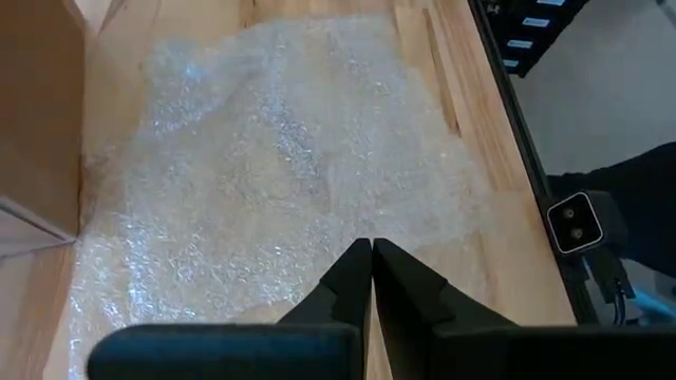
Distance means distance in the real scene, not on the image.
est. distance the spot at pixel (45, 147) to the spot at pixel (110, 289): 4.3 inches
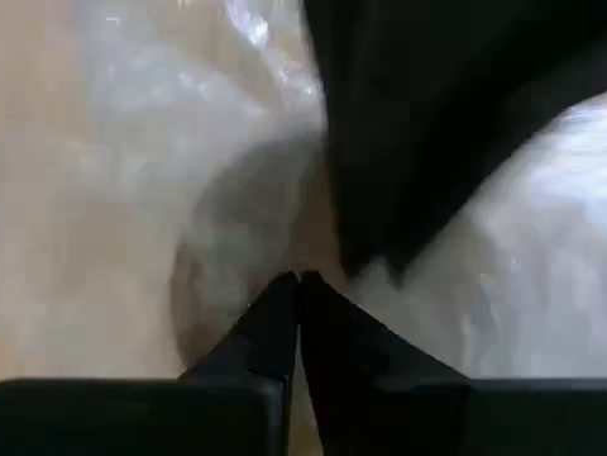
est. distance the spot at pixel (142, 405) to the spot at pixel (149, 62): 5.6 inches
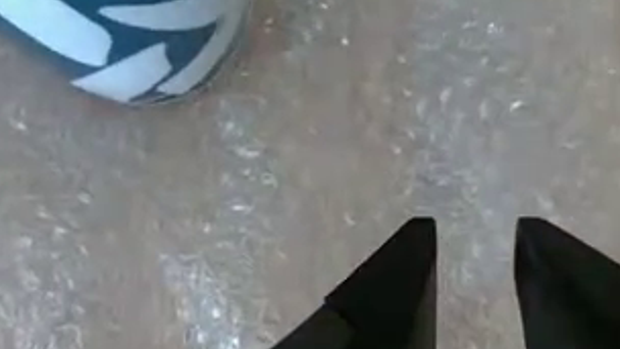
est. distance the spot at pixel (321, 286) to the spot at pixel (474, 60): 3.8 inches
